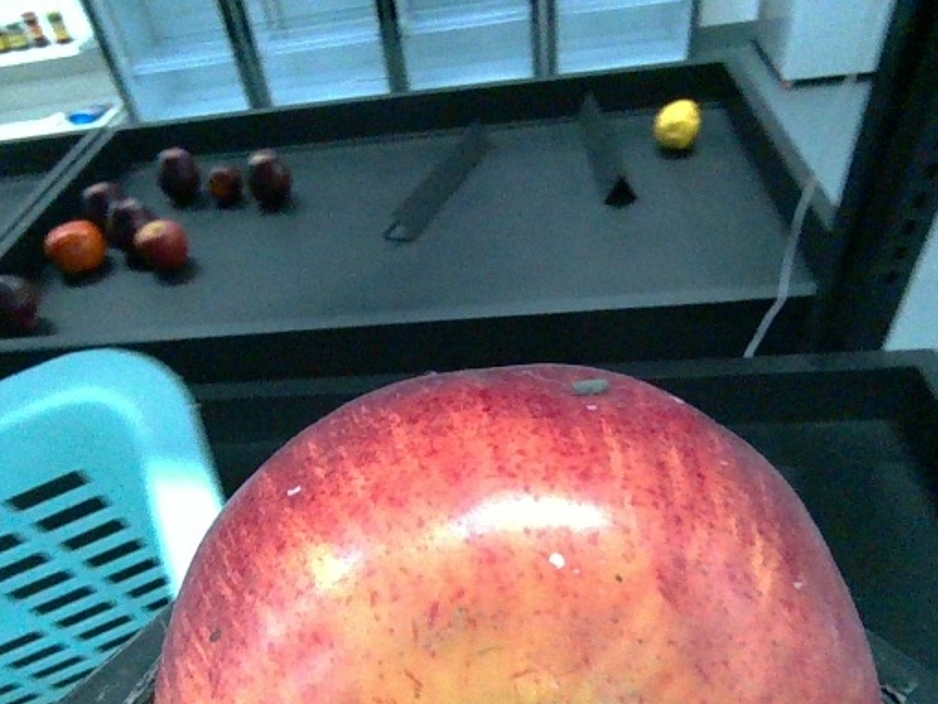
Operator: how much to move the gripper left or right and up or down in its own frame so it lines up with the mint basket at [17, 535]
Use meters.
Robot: 0.152 m to the left / 0.080 m down
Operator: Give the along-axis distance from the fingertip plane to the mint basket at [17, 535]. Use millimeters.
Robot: around 124 mm
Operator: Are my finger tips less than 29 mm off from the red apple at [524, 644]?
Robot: nope
